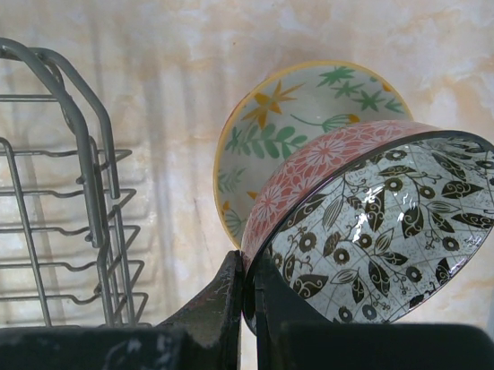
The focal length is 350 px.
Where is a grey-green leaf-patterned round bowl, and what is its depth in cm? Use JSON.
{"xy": [309, 99], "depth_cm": 19.2}
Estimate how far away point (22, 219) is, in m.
0.261
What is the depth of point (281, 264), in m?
0.161
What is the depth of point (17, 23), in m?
0.224
